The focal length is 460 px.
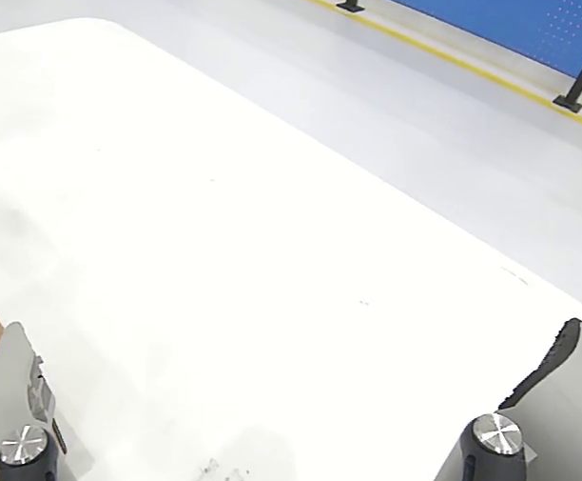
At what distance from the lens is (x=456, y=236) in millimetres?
417

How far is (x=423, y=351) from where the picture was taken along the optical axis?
12.55 inches

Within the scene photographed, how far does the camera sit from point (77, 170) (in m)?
0.402

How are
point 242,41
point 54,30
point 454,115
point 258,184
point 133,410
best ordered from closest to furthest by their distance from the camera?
point 133,410 < point 258,184 < point 54,30 < point 454,115 < point 242,41

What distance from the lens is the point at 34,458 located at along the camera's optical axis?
77 mm

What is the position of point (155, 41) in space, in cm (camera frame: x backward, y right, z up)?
(-210.2, -63.0, 85.6)

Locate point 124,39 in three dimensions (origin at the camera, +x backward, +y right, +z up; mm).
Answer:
(-598, -219, 247)

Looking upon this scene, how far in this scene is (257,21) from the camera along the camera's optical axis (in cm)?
245.9

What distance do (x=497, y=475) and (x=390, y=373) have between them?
241 mm

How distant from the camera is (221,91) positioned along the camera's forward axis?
53.8 cm

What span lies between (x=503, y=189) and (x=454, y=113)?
0.520m

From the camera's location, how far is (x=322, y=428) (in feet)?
0.865

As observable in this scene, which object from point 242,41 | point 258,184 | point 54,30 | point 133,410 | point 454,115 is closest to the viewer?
point 133,410

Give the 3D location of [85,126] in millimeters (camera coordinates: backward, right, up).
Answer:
(-451, -208, 107)

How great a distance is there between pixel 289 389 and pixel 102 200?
22.4 centimetres

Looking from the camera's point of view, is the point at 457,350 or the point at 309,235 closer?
the point at 457,350

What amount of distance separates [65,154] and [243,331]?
0.247 metres

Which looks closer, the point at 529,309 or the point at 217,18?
the point at 529,309

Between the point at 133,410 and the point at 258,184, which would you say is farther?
the point at 258,184

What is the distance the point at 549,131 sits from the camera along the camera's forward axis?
2105 mm

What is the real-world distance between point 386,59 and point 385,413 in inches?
92.58

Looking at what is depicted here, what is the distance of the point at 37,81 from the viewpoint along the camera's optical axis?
0.501 meters

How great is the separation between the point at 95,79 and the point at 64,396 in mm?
386
